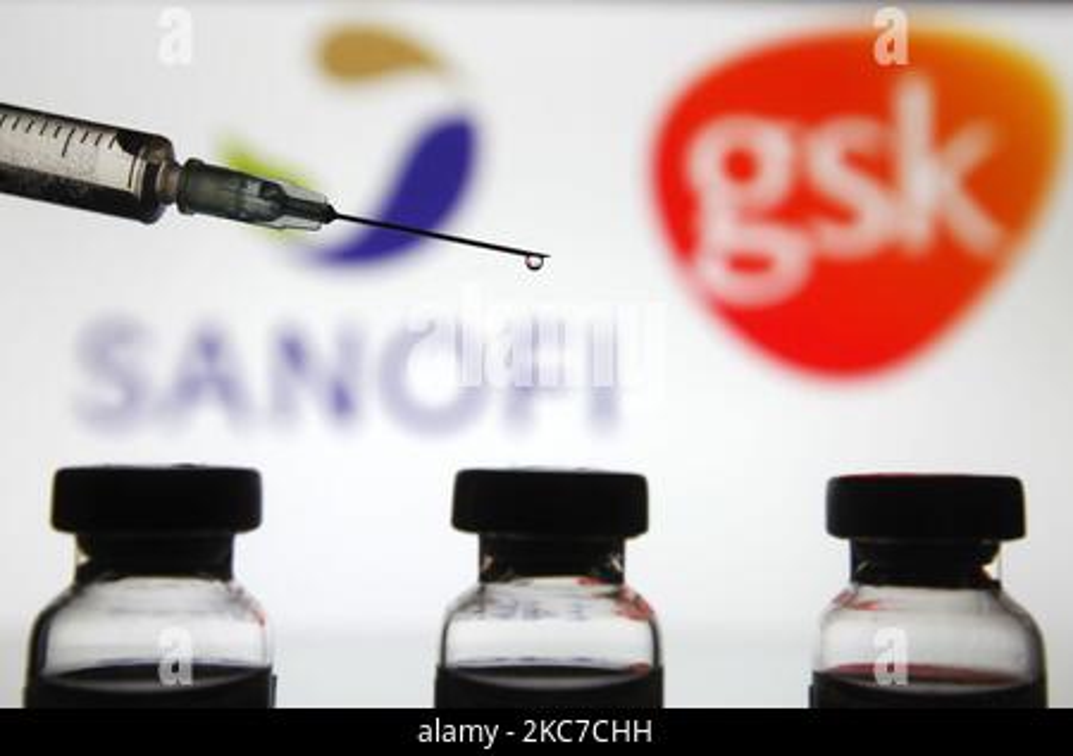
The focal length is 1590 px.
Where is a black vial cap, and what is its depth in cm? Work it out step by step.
Position in the image: (156, 502)
Edge pixels: (53, 502), (261, 499)
Size in the image = √((261 - 53)² + (502 - 499)²) = 208 px
Physical size ≈ 1.8 cm
Depth = focal length × physical size / size in the image = 1590 × 1.8 / 208 = 13.8 cm
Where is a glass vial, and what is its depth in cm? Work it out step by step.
Position in the image: (153, 595)
Edge pixels: (137, 707), (170, 468)
Size in the image = √((170 - 137)² + (707 - 468)²) = 241 px
Physical size ≈ 2.2 cm
Depth = focal length × physical size / size in the image = 1590 × 2.2 / 241 = 14.5 cm
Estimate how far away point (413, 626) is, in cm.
21.1
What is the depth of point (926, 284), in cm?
21.7
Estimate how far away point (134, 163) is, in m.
0.173
